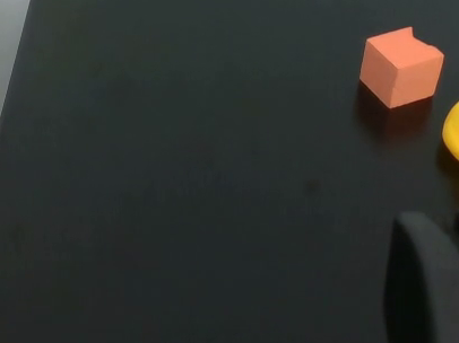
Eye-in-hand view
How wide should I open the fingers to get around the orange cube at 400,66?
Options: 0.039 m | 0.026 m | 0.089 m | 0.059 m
0.059 m
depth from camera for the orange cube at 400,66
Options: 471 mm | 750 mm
471 mm
